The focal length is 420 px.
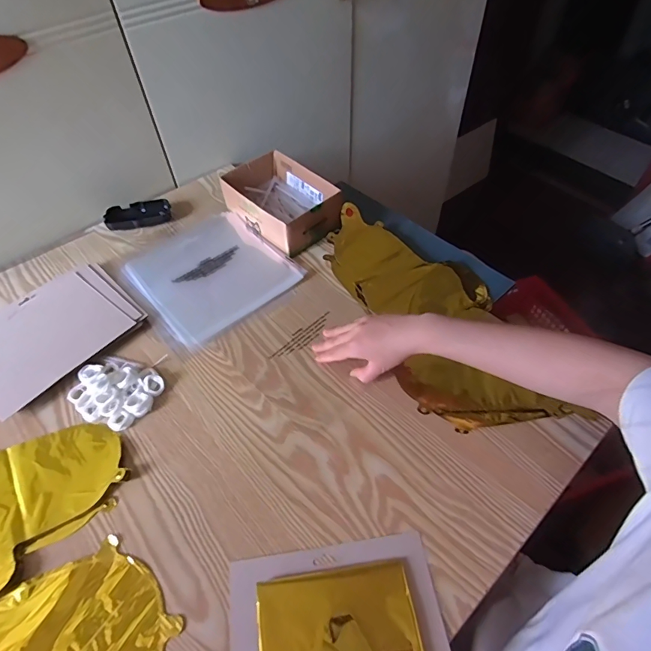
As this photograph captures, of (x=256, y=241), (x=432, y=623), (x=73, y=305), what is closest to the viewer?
(x=432, y=623)

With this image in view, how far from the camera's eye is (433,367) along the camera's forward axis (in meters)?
0.605

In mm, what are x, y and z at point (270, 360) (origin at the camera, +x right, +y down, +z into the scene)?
(-75, 47, 579)

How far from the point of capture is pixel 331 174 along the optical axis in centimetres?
109.5

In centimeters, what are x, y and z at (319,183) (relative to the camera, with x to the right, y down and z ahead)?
(-1.1, -24.5, 73.3)

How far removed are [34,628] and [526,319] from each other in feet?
3.521

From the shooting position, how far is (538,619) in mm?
401

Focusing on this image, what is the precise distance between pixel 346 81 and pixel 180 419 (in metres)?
0.848

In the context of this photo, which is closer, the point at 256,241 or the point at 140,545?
the point at 140,545

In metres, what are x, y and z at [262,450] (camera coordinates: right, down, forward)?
(-0.073, 0.146, 0.498)

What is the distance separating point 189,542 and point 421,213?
1.985m

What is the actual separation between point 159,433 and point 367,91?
1.605 m

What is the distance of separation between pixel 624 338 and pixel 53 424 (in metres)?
2.283

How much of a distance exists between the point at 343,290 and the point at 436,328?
209 mm

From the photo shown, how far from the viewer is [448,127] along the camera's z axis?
69.23 inches

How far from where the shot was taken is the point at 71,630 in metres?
0.393

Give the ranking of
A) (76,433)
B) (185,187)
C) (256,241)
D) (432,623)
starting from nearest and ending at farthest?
(432,623), (76,433), (256,241), (185,187)

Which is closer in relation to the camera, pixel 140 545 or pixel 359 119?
pixel 140 545

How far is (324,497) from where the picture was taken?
0.465 m

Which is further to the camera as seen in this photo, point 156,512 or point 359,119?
point 359,119

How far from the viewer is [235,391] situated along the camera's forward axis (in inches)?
21.70

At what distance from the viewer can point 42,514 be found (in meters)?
0.457

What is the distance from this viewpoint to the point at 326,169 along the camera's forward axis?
42.91 inches
